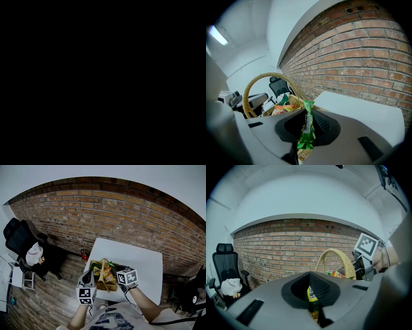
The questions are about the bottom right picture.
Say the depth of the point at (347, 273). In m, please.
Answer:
Roughly 0.069 m.
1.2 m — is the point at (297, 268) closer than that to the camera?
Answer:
Yep.
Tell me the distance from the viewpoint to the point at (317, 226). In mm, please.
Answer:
Roughly 564 mm.
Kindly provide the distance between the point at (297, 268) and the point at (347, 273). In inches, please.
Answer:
Roughly 21.6 in.
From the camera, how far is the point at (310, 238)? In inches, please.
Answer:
Roughly 22.0 in.
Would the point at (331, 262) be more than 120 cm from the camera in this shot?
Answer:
Nope.
